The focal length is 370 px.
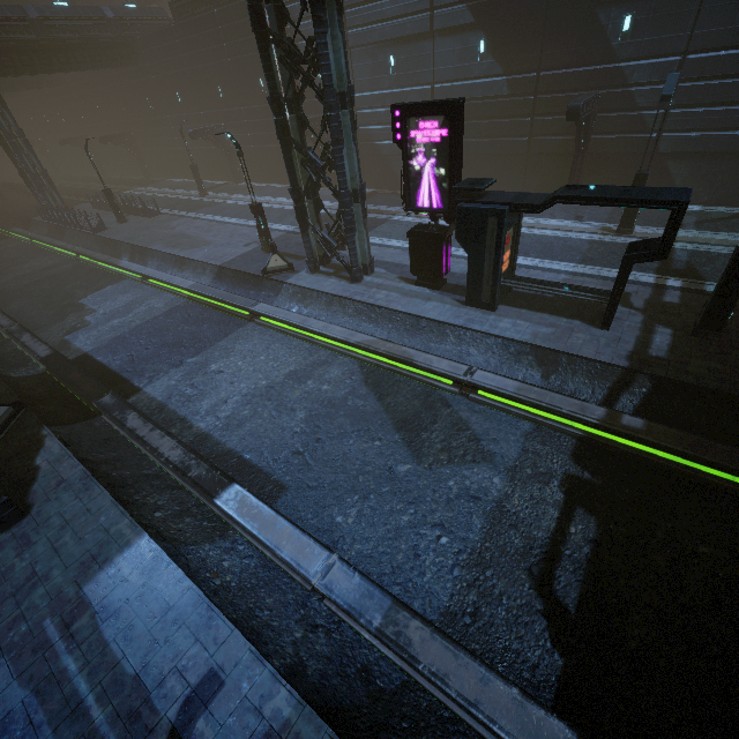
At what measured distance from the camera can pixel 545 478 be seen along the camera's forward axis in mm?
8859

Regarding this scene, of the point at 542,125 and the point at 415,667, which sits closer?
the point at 415,667

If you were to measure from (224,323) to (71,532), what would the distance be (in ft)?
34.0

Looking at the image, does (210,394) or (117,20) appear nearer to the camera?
(210,394)

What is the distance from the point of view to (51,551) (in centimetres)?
769

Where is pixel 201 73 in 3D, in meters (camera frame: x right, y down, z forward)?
(-14.42, -25.42, 31.72)

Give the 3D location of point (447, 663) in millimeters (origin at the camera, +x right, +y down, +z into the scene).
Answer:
(1220, 4601, 5785)

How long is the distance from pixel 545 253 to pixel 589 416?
30.8ft

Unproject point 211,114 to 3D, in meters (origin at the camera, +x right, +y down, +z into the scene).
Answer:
(-14.40, -23.26, 33.75)

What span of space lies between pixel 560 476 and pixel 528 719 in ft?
16.3

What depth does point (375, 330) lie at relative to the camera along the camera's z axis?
14.2 meters

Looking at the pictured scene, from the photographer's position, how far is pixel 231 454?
10.6 m

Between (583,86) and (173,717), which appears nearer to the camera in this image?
(173,717)

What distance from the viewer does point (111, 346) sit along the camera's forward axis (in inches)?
641

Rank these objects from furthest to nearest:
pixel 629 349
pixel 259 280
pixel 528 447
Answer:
pixel 259 280 > pixel 629 349 > pixel 528 447

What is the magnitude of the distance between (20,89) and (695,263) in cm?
6738

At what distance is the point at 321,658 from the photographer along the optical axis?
634cm

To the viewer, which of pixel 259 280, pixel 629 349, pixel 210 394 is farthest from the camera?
pixel 259 280

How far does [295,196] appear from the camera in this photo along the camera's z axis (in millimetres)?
15055

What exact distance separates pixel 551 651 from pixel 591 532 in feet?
8.35

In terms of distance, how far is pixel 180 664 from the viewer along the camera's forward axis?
19.3ft

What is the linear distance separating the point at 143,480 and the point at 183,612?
461 centimetres

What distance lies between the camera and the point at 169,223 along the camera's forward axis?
90.1ft
